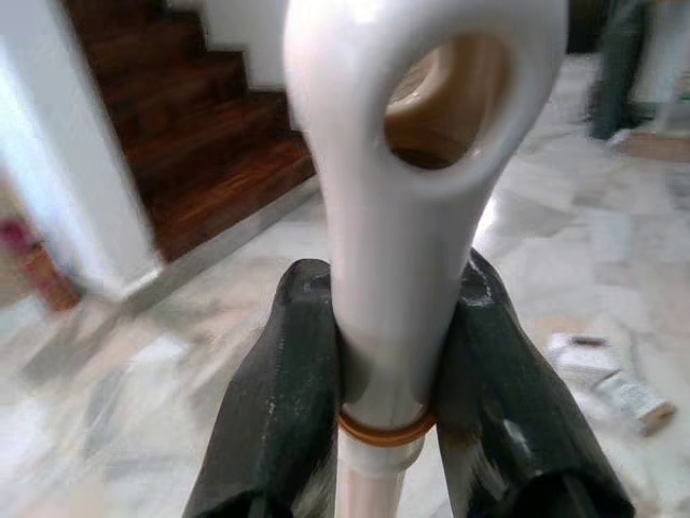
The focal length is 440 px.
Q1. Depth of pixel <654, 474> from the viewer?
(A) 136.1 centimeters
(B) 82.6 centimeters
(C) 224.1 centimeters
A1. (B)

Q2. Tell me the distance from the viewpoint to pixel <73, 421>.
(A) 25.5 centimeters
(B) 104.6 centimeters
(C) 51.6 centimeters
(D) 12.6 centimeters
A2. (B)

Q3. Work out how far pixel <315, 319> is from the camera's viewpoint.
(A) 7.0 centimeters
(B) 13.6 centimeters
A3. (A)

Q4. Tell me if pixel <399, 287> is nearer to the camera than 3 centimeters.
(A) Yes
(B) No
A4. (B)

